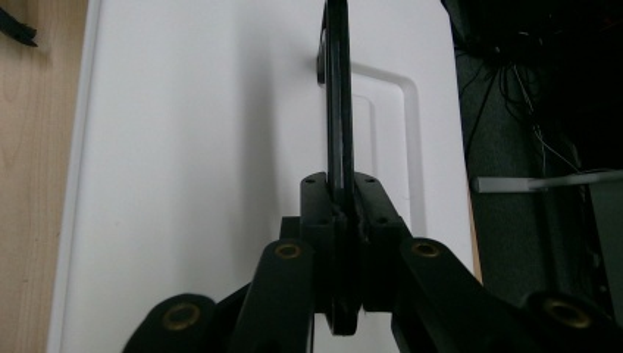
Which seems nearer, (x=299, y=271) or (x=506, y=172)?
(x=299, y=271)

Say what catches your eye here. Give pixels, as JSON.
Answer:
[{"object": "handle", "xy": [337, 88]}, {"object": "white lid", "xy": [184, 184]}]

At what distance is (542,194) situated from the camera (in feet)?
5.027

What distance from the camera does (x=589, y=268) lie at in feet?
5.176

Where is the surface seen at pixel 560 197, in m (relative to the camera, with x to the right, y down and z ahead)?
(1.256, 0.109, 1.594)

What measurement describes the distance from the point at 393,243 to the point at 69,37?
0.312 metres

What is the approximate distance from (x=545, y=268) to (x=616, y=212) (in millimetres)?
399

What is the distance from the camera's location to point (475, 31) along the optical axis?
141.0cm

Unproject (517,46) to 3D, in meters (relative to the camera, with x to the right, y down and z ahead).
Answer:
(0.921, -0.578, 1.410)

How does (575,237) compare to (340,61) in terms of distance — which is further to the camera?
(575,237)

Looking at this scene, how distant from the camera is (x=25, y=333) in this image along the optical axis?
22.3 cm

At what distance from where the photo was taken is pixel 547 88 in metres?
1.638

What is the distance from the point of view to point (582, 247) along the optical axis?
1.620m

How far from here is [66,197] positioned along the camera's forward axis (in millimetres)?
243

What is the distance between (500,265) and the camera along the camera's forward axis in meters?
1.342

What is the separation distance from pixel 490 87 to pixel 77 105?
1.612m

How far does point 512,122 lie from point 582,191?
0.604 meters

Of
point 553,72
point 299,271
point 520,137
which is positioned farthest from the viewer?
point 553,72
